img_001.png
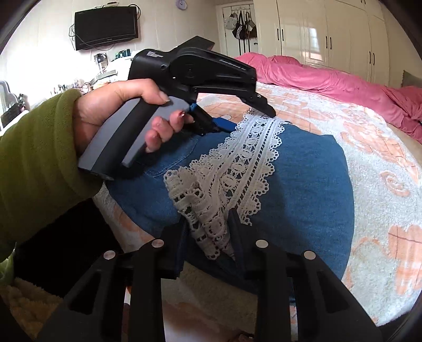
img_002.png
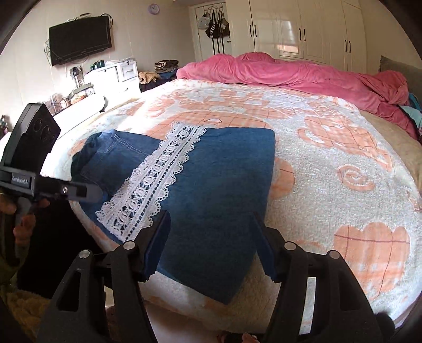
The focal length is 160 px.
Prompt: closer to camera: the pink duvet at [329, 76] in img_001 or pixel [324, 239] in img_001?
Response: pixel [324, 239] in img_001

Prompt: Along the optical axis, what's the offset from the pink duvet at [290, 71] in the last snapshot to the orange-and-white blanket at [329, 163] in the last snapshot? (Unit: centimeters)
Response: -42.5 centimeters

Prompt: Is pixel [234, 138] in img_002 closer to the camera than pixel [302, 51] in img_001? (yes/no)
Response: yes

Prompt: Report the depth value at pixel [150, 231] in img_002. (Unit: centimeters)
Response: 8.7 centimeters

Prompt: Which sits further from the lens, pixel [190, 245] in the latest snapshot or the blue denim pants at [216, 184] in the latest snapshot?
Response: the blue denim pants at [216, 184] in the latest snapshot

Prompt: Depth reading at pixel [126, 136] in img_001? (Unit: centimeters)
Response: 11.5 centimeters

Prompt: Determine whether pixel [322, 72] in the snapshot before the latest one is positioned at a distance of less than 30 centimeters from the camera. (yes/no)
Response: no

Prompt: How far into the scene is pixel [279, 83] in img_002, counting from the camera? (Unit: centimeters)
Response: 67.8 centimeters

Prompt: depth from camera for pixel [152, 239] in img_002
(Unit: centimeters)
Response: 8.0 centimeters

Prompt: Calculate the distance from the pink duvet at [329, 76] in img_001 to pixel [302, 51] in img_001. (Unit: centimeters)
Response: 199.8 centimeters

